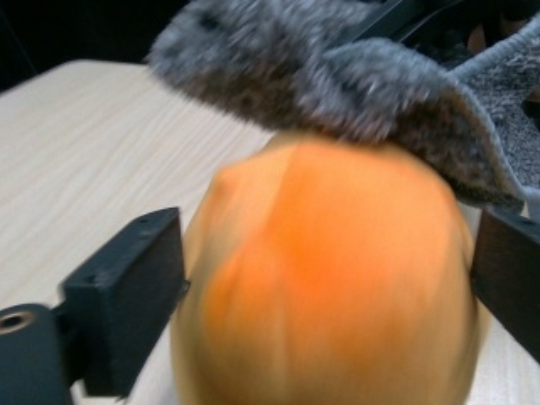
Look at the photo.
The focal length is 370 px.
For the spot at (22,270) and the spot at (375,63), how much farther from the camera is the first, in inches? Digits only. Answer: 6.0
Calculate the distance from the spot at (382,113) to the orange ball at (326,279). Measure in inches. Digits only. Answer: 2.1
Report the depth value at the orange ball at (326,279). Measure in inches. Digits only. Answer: 3.7
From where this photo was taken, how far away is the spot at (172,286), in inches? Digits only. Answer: 3.5
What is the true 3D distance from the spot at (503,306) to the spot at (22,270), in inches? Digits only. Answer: 11.3
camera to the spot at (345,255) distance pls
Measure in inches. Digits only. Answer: 3.8
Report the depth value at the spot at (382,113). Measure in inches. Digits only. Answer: 4.3
